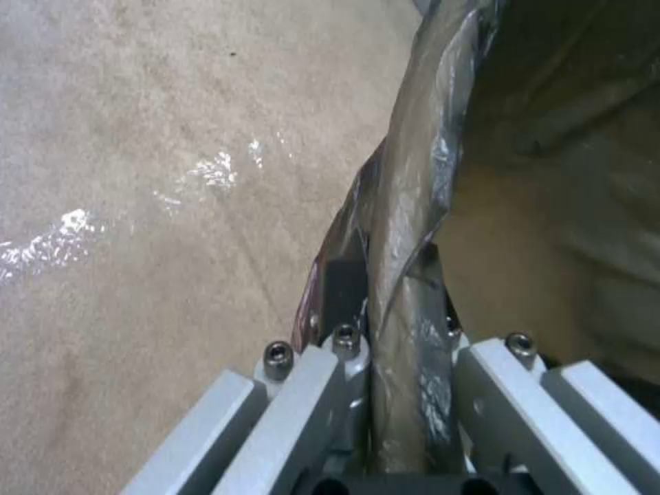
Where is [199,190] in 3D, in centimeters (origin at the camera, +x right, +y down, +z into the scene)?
(-16.8, -5.8, 43.8)

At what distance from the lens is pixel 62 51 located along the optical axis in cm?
42.5

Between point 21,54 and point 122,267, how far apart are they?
23.9 centimetres

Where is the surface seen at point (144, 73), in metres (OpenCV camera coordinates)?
(-0.255, -0.185, 0.464)

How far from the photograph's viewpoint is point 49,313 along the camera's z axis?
0.327 meters

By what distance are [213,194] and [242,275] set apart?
92 mm

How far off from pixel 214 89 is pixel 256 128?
7.5cm

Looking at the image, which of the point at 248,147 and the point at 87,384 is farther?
the point at 248,147

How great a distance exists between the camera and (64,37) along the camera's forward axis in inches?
17.05

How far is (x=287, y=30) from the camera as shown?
0.623m

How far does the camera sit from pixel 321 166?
1.782 feet

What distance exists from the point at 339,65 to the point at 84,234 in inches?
18.78

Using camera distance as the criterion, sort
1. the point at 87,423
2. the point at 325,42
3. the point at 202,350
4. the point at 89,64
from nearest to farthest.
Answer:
the point at 87,423 < the point at 202,350 < the point at 89,64 < the point at 325,42

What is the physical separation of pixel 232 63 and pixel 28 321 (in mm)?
376

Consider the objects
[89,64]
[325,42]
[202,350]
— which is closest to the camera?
[202,350]

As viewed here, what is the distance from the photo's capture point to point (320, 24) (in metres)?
0.668

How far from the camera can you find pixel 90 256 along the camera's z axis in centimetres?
35.9

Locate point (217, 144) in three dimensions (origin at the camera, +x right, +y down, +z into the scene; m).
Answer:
(-0.156, -0.112, 0.474)

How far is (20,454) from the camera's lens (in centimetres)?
28.8

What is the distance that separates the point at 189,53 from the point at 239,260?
0.868ft

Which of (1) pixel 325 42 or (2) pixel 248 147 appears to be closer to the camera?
(2) pixel 248 147

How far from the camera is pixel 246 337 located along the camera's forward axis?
1.331ft

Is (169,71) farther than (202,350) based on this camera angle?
Yes
